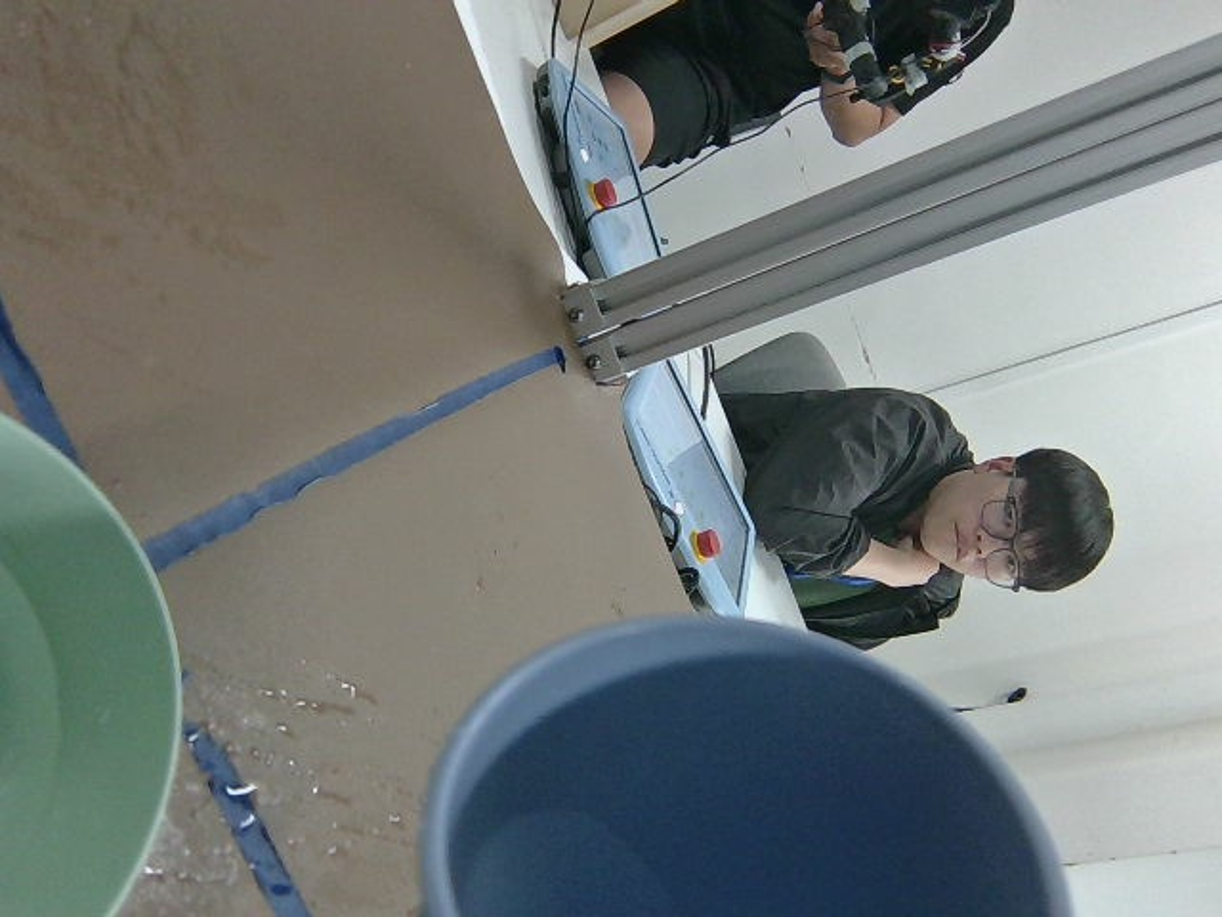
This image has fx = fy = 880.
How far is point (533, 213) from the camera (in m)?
0.586
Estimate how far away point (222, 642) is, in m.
0.268
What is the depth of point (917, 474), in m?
1.286
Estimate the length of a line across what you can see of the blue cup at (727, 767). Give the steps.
Actual span ≈ 9.5 cm
Endpoints: (436, 767), (1005, 767)
Apparent span = 1005 − 436 = 569 px
